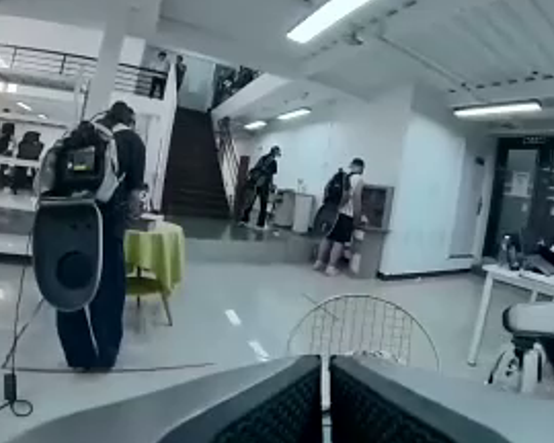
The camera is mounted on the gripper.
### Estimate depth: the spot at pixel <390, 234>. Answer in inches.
156.4in, roughly.

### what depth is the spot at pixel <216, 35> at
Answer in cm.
I'd say 345.2cm.

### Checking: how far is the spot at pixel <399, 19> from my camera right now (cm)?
It's about 230.7cm away.

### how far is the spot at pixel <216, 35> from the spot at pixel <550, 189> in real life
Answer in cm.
Estimated: 531.2cm.

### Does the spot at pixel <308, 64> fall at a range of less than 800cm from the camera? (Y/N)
Y

